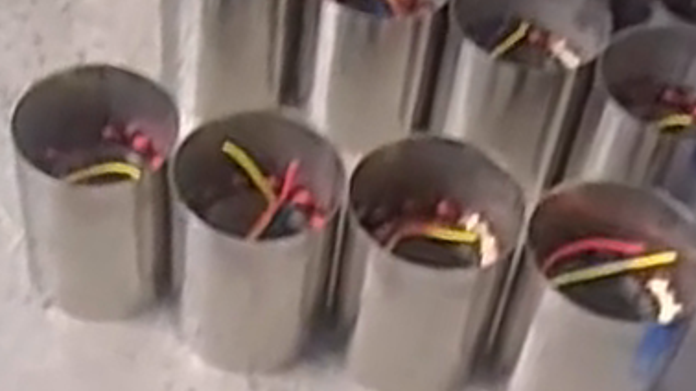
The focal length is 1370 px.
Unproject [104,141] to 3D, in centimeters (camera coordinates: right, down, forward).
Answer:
(-18.3, -4.1, 102.3)

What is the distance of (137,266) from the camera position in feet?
3.32

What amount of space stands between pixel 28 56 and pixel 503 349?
0.50 meters

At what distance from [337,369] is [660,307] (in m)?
0.23

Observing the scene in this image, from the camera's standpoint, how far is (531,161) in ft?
3.67

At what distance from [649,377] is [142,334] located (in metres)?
0.36

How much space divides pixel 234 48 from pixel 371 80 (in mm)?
117

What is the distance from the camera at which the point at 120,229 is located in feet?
3.21

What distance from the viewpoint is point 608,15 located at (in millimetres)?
1097

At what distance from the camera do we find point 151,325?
3.429ft

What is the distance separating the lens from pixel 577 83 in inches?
41.90

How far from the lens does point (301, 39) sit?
1.13 meters

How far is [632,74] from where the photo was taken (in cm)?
111.2

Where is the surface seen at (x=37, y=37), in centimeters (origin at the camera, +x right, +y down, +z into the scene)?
(-27.9, -14.2, 121.4)

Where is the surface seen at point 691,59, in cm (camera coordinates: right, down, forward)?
(26.3, -10.5, 110.0)

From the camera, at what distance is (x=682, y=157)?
3.438 feet

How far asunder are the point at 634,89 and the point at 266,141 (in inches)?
12.40

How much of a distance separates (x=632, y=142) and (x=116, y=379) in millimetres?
421
